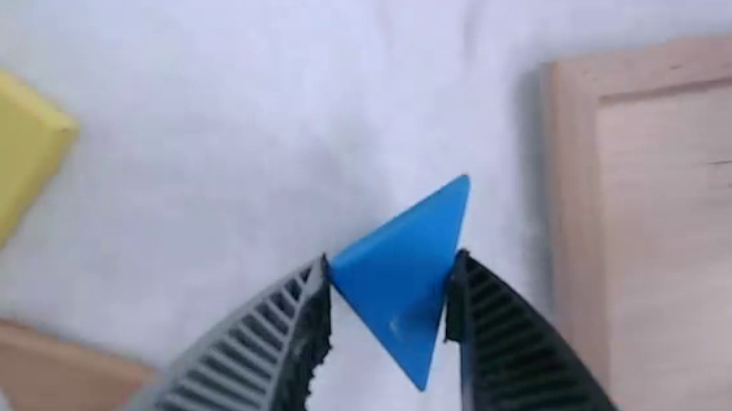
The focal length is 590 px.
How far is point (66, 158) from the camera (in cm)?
13.4
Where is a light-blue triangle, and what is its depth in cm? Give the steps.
Position in the image: (401, 273)
Endpoints: (333, 257), (446, 283)
Size in pixels = √((446 - 333)² + (283 - 257)²) = 116 px
True size ≈ 2.3 cm
Distance = focal length × true size / size in pixels = 590 × 2.3 / 116 = 11.7 cm
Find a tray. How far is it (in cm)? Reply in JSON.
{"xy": [569, 255], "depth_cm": 14.2}
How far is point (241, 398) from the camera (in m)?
0.09
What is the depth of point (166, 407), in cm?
8.4
